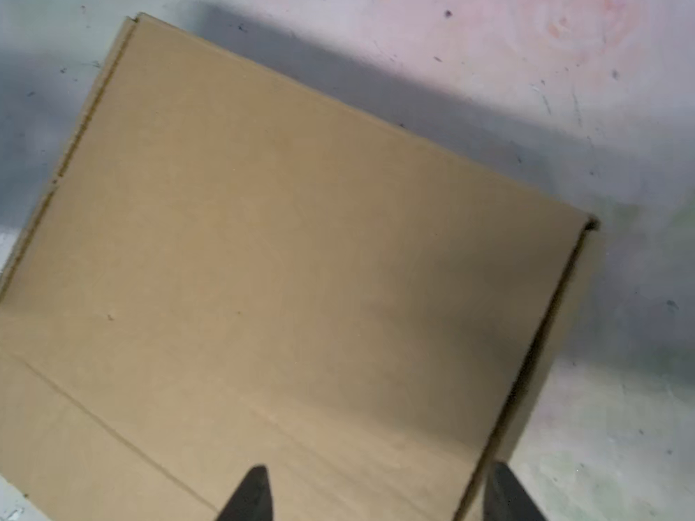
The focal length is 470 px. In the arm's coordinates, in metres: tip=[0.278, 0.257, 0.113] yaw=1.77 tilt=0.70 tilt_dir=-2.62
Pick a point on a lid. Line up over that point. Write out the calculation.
Lid: at (270, 274)
Going straight down, the gripper lands at: (415, 423)
Offset right in the image ≈ -0.050 m
Offset up in the image ≈ 0.046 m
Image right, in the arm's axes = (cos(yaw), sin(yaw)) = (cos(1.77), sin(1.77)) = (-0.198, 0.980)
Image up, in the arm's axes = (-sin(yaw), cos(yaw)) = (-0.980, -0.198)
Move = offset right × image right + offset up × image up = -0.050 × (-0.198, 0.980) + 0.046 × (-0.980, -0.198) = (-0.035, -0.058) m
Target = tip + move = (0.278, 0.257) + (-0.035, -0.058) = (0.243, 0.199) m
Length of the move = √((-0.035)² + (-0.058)²) = 0.068 m
Lined up already (within 0.02 m)? 0.068 ≥ 0.02, so no
